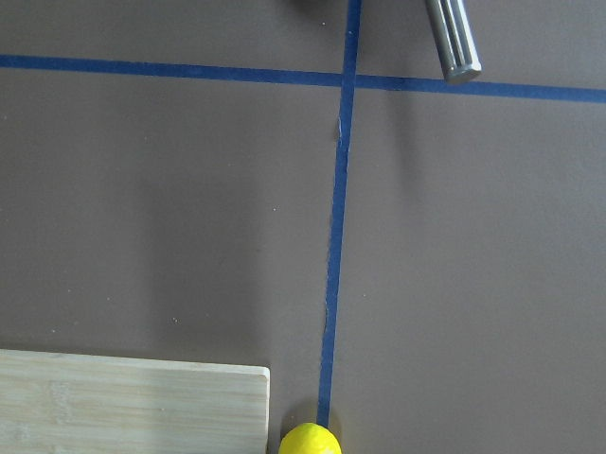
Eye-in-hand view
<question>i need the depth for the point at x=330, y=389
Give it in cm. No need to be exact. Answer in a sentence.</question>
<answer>The estimated depth of the point at x=330, y=389 from the camera is 37 cm.</answer>
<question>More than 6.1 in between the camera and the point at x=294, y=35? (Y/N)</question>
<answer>Y</answer>
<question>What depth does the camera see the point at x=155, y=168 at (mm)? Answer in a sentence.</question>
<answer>The point at x=155, y=168 appears at a camera distance of 355 mm.</answer>
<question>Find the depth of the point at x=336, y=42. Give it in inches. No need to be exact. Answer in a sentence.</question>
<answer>The point at x=336, y=42 has a depth from the camera of 13 in.</answer>
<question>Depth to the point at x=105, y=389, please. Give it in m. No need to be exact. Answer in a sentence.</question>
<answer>Relative to the camera, the point at x=105, y=389 sits at a depth of 0.36 m.</answer>
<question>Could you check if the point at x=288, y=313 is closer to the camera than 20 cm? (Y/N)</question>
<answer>N</answer>
